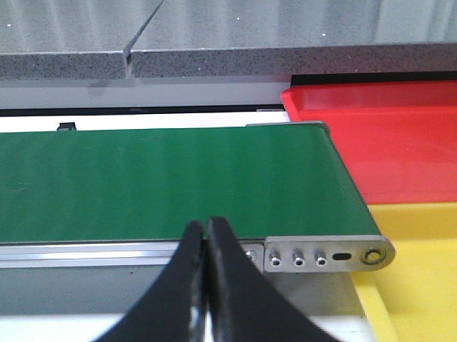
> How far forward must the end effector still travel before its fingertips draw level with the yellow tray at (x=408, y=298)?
5.2 in
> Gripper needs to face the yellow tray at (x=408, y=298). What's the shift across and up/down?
right: 5.8 in; down: 5.3 in
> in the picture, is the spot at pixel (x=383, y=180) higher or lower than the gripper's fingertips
higher
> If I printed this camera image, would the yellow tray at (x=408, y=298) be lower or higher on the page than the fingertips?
lower
